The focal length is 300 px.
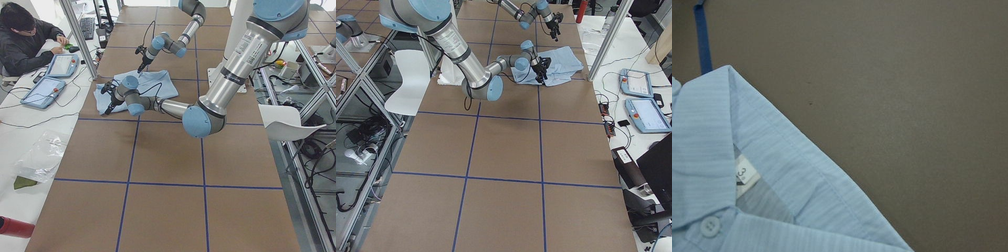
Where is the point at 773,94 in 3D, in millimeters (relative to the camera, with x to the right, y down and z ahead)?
(-54, -26, 244)

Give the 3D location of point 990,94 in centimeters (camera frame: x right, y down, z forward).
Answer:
(11.1, -2.4, 22.2)

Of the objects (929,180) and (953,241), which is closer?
(953,241)

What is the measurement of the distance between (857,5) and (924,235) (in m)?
0.215

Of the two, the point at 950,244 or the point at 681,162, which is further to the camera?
the point at 681,162

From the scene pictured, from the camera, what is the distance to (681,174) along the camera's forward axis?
211 mm

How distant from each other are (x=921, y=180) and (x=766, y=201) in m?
0.101

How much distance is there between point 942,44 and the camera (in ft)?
0.829

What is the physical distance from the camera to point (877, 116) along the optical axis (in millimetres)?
222

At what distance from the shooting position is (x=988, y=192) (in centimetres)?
18.4

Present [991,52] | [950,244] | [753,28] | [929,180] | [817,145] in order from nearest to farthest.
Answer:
[950,244] < [929,180] < [817,145] < [991,52] < [753,28]

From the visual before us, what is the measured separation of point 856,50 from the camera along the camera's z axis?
0.848 ft

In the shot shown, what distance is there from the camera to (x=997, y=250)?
0.546 feet

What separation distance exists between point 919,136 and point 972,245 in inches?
2.96

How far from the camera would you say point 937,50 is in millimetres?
249

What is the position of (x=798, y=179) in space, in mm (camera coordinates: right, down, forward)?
(-27, 35, 199)

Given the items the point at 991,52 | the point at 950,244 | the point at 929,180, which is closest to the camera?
the point at 950,244

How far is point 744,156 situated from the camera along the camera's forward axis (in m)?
0.214

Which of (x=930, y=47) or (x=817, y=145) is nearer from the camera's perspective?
(x=817, y=145)

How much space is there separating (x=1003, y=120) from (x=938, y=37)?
91 millimetres

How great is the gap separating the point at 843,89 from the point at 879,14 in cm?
9.1

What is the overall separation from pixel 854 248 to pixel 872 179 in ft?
0.151

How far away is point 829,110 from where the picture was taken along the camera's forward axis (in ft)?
0.752
